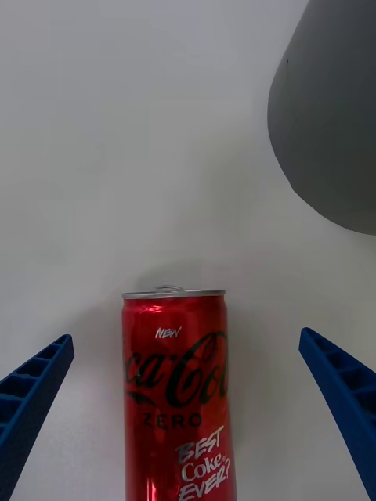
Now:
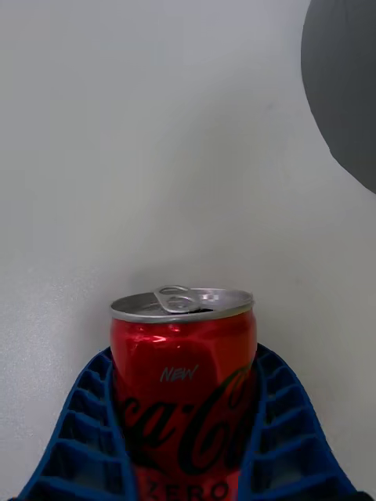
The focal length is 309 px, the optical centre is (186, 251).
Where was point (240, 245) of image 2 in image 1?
[219, 258]
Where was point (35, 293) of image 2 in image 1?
[59, 291]
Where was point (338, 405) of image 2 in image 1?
[301, 392]
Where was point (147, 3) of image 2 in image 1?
[151, 79]
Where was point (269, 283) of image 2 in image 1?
[243, 289]
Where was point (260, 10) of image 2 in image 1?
[236, 83]
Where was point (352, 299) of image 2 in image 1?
[312, 304]
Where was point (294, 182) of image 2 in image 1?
[263, 210]
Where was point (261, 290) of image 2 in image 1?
[236, 294]
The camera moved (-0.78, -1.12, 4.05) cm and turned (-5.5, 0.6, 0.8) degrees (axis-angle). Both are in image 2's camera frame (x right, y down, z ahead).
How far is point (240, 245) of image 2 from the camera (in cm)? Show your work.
Same point in image 1: (219, 258)
Lens distortion: small
Without the rotation = (219, 258) rotated by (5.5, -0.6, -0.8) degrees = (216, 228)
Parallax in x = 216 - 240 = -24 px
Pixels from centre = 216 - 186 = 30 px
Depth = (focal length * move right - pixels from centre * move ahead) / parallax = (309 * (-0.78) - 30 * 4.05) / (-24) = (-241.02 - 121.5) / (-24) = -362.52 / (-24) = 15.1 cm
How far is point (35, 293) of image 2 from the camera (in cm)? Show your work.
Same point in image 1: (59, 291)
Lens distortion: small
Without the rotation = (59, 291) rotated by (5.5, -0.6, -0.8) degrees = (57, 263)
Parallax in y = 263 - 293 = -30 px
Pixels from centre = 263 - 251 = 12 px
Depth = (focal length * move down - pixels from centre * move ahead) / parallax = (309 * (-1.12) - 12 * 4.05) / (-30) = (-346.08 - 48.6) / (-30) = -394.68 / (-30) = 13.2 cm
